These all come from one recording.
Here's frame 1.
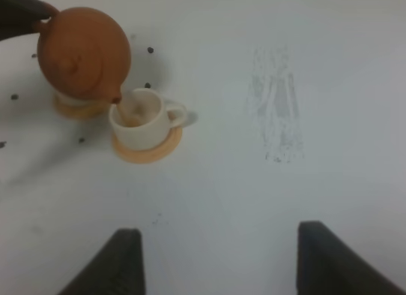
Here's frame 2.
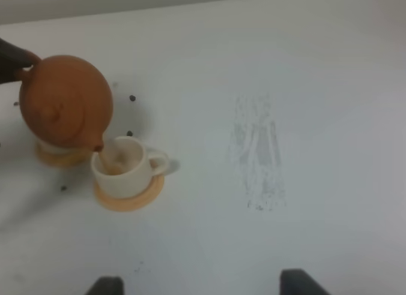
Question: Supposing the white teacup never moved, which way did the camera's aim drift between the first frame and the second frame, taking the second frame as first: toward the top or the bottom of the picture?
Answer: The bottom

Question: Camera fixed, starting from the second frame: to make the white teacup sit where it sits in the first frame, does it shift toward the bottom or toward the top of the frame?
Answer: Toward the top

